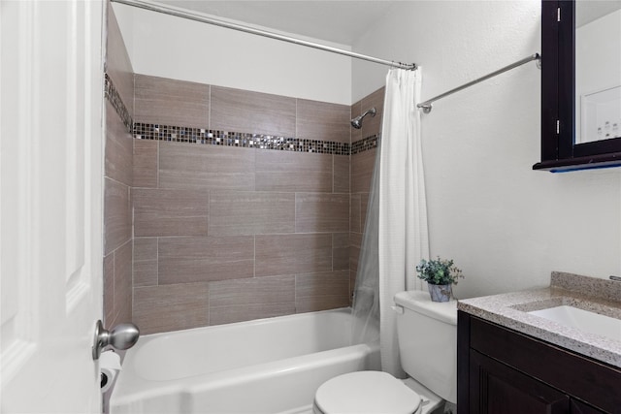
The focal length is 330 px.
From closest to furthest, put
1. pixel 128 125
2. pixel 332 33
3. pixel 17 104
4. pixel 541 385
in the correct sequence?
pixel 17 104 < pixel 541 385 < pixel 128 125 < pixel 332 33

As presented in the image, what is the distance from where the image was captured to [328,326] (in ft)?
8.22

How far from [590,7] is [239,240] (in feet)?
6.89

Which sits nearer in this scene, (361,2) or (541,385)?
(541,385)

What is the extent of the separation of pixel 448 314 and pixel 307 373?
2.47ft

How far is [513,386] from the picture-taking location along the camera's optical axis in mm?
966

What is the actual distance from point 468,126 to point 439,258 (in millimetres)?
674

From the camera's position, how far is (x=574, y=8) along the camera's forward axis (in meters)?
1.15

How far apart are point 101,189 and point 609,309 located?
1436 mm

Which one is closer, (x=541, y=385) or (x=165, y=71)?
(x=541, y=385)

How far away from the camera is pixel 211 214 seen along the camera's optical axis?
7.43 feet

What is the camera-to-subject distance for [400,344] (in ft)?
5.30

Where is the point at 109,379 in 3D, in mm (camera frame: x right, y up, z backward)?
(-478, -410, -792)

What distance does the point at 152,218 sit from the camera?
6.96 ft

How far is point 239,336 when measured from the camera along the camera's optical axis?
7.39 ft

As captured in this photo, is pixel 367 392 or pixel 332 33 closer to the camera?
pixel 367 392

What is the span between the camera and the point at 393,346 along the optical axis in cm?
175

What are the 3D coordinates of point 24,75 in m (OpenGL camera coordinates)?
(-0.26, 0.12, -0.30)

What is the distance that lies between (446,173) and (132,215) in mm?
1863

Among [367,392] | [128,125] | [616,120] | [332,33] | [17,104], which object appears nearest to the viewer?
[17,104]

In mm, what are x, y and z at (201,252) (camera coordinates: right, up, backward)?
(-735, -307, -2246)

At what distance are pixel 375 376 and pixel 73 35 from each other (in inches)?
62.0

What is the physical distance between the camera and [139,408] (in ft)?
4.56
